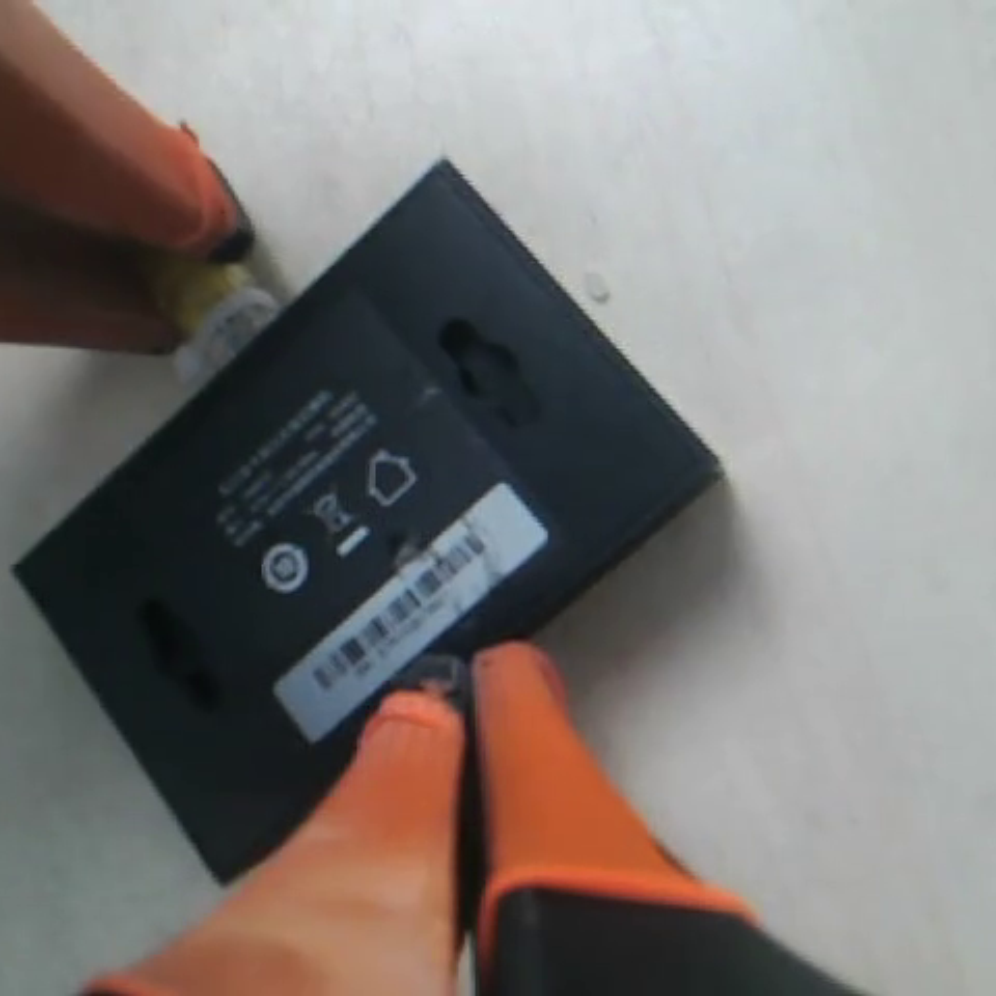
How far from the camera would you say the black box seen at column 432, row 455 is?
Roughly 12.0 centimeters.
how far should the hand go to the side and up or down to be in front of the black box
Left: 0.5 centimeters, up: 3.0 centimeters.
